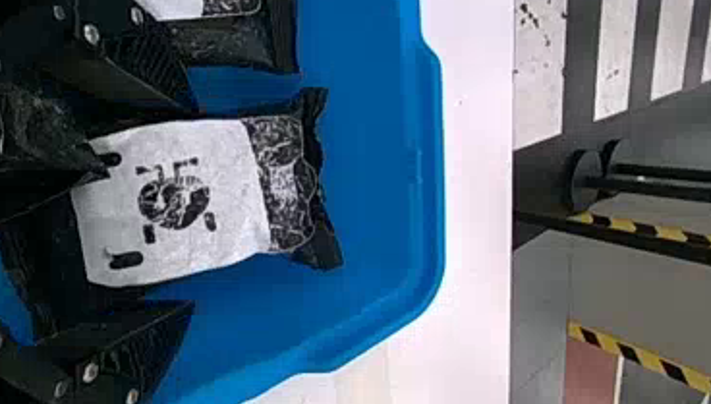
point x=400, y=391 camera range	12.7 in.
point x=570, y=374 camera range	100.4 in.
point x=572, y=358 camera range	99.3 in.
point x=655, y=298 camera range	78.0 in.
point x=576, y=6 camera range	72.7 in.
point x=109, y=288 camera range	5.6 in.
